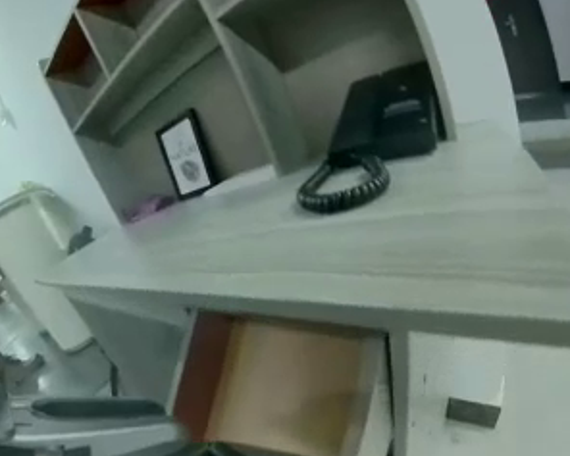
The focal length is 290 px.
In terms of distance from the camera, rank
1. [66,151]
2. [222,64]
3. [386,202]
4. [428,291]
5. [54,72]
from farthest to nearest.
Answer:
1. [66,151]
2. [54,72]
3. [222,64]
4. [386,202]
5. [428,291]

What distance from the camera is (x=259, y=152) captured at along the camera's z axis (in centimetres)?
65.0

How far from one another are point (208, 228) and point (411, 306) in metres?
0.266

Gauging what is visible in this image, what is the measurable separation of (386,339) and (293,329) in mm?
120

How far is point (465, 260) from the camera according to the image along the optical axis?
12.0 cm

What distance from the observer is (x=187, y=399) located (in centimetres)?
25.4

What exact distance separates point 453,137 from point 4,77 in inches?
76.24

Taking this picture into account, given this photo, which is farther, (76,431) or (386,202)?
(386,202)

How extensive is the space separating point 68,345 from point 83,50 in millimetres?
1226

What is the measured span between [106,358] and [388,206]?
1.239 m

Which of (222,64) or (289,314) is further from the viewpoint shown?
(222,64)

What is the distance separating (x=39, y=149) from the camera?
1214 mm

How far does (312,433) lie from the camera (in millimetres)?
215

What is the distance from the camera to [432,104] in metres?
0.324

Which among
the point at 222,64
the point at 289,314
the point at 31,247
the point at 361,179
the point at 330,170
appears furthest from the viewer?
the point at 31,247

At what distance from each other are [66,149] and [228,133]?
3.069 ft

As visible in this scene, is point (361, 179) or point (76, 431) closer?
point (76, 431)

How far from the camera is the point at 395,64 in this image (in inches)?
17.46

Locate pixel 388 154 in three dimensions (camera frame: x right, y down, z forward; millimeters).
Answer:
(111, -80, 322)

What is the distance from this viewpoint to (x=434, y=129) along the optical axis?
299mm

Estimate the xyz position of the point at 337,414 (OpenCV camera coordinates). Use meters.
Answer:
(0.052, 0.153, 0.215)

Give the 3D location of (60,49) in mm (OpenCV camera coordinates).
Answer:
(-572, -543, 617)

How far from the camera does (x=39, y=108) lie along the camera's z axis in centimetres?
103.7
